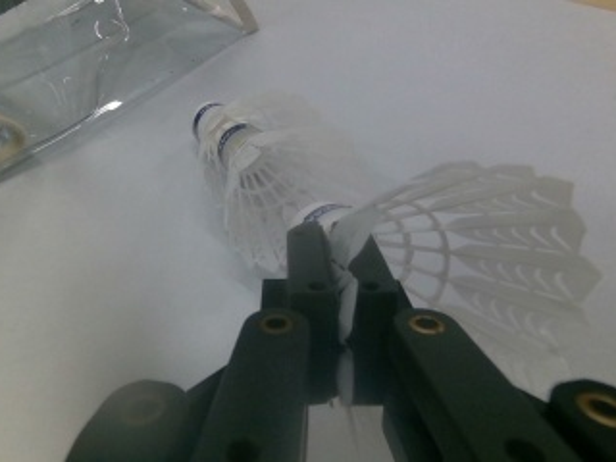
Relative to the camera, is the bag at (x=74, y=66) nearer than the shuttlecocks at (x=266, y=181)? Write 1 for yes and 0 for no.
0
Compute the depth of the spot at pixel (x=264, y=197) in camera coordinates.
about 0.171 metres
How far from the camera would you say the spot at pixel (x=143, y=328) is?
about 0.178 metres
